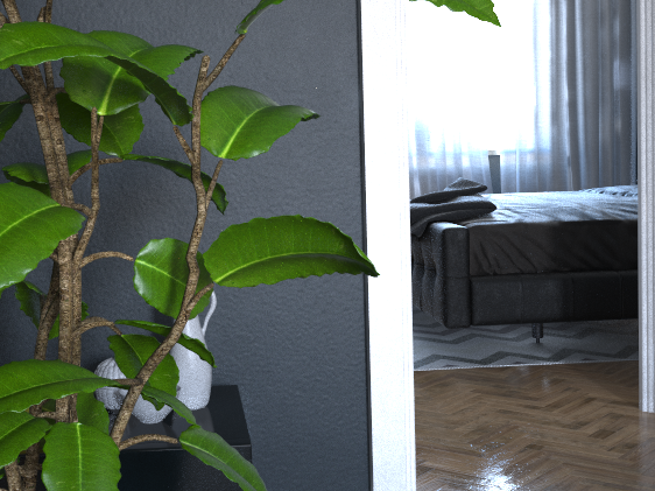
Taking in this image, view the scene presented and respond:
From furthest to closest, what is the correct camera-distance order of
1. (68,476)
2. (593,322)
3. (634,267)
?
1. (593,322)
2. (634,267)
3. (68,476)

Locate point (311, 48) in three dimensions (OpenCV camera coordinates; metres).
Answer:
(-0.04, -0.44, 2.28)

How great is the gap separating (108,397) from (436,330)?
10.3 ft

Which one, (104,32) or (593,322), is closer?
(104,32)

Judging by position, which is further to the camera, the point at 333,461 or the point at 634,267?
the point at 634,267

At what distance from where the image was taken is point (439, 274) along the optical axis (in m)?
4.21

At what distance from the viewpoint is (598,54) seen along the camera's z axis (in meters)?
7.04

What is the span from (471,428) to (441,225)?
3.81ft

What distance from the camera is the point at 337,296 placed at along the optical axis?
234cm

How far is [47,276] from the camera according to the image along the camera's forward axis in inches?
88.3

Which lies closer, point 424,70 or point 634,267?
point 634,267

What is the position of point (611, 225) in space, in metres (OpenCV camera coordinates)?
(1.16, -0.08, 4.36)

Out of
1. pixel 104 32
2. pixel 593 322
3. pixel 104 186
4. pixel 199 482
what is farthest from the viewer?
pixel 593 322

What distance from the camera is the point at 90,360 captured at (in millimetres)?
2273

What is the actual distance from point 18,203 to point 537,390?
9.87ft

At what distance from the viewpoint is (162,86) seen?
108cm

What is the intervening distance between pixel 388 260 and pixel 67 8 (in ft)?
2.93

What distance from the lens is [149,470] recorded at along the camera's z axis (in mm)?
1781

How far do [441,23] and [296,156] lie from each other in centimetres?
485

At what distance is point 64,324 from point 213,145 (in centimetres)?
28

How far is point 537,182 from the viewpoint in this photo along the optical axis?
7078mm

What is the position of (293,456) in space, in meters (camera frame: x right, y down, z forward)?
(-0.08, 0.48, 2.36)

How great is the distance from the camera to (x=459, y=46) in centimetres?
690
